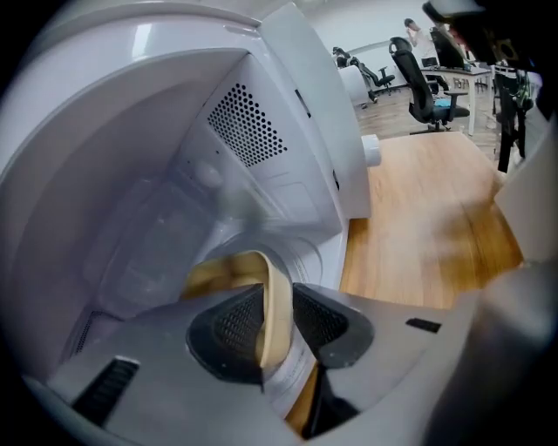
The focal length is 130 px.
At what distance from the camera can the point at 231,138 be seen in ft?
0.321

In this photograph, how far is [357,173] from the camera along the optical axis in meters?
0.121

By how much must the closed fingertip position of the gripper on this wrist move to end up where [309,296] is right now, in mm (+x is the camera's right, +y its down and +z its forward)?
(12, -3, -31)

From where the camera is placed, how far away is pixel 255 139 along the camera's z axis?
0.300 feet

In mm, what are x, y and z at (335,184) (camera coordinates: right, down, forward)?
(58, -37, 126)

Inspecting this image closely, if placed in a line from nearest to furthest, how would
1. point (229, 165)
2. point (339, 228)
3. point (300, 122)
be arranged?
point (300, 122) → point (229, 165) → point (339, 228)

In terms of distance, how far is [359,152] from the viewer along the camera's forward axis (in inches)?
4.04

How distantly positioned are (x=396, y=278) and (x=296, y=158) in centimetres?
17.1

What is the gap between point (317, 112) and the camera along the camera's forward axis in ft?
0.284

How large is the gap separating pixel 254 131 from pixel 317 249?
0.135 metres

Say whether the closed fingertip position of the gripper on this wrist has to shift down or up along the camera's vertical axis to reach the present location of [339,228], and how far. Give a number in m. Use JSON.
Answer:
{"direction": "up", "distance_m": 0.044}

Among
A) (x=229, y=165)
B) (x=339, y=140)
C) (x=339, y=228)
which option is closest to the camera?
(x=339, y=140)

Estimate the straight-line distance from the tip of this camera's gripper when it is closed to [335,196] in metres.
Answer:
0.092

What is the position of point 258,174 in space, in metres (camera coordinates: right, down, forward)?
(-0.019, -0.044, 0.121)

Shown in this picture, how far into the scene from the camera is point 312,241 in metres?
0.158

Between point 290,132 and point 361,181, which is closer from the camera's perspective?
point 290,132

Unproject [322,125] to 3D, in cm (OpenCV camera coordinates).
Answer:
(3.7, -8.1, 9.4)

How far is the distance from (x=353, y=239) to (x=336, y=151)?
127 mm

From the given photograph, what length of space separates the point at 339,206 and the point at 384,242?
8.8 cm

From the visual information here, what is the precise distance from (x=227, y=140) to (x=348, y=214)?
0.171 meters

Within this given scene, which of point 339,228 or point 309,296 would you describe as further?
point 339,228

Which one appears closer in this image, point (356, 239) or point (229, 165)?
point (229, 165)

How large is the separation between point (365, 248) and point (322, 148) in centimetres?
14.1

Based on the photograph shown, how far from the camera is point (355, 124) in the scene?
0.084 meters

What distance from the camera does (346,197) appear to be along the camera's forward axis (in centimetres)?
15.0

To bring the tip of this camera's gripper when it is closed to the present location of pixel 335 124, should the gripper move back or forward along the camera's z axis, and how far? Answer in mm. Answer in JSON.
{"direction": "back", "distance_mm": 20}

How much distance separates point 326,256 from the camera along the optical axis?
0.458 ft
